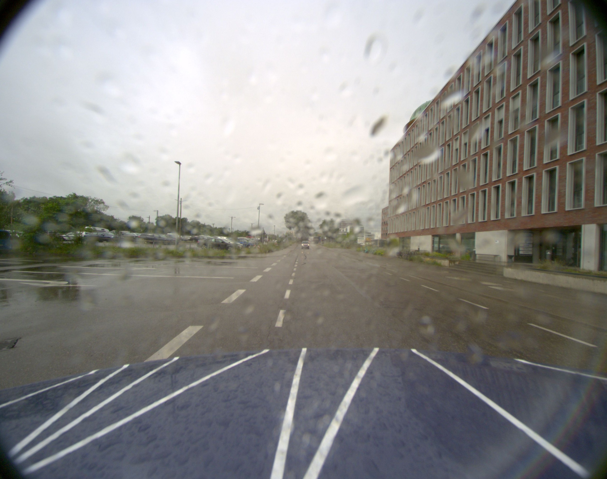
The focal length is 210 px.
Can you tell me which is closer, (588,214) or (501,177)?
(588,214)

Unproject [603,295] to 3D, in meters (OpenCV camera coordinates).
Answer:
(11.26, 2.00, 8.02)

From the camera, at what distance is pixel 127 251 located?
17.7 metres

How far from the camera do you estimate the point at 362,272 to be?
1140 cm

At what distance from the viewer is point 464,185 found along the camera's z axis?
2231cm

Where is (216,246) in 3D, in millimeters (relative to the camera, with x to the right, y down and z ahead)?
(-9783, 546, 23707)

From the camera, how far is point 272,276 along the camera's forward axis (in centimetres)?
1026

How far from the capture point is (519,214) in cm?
1606

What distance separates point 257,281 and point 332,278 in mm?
3177

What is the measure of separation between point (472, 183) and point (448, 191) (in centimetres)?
402

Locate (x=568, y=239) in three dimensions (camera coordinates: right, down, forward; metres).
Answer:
(20.89, -0.19, 16.91)

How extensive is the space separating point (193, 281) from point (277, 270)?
4585 millimetres

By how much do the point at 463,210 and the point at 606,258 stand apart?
11.6m

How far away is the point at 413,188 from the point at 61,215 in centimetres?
4087

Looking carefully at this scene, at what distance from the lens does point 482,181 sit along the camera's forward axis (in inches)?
774

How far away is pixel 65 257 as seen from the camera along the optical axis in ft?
54.8

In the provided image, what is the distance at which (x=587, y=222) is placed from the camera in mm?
11984

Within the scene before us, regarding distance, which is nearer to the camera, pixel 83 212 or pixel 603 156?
pixel 603 156

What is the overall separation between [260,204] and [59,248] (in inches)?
739

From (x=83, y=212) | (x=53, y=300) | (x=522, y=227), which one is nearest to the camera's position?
(x=53, y=300)

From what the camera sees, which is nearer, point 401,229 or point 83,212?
point 83,212

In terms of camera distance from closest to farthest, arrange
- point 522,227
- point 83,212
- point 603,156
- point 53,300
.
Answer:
point 53,300 < point 603,156 < point 522,227 < point 83,212

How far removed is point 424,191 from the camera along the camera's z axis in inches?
1196
